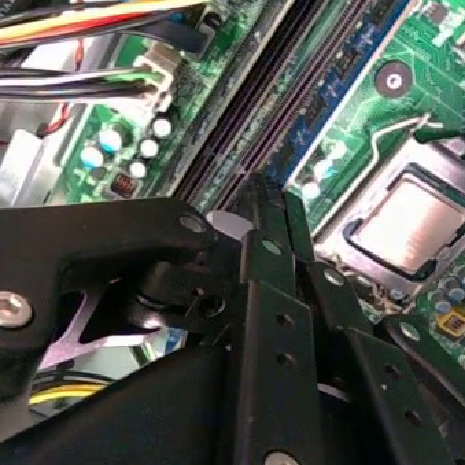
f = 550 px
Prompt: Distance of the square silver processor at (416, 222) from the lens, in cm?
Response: 19.6 cm.

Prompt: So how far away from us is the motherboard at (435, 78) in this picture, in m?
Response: It's 0.175 m away.

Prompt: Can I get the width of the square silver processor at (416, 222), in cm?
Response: Maybe 3.3 cm.

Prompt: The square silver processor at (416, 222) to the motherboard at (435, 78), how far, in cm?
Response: The distance is about 5.0 cm.

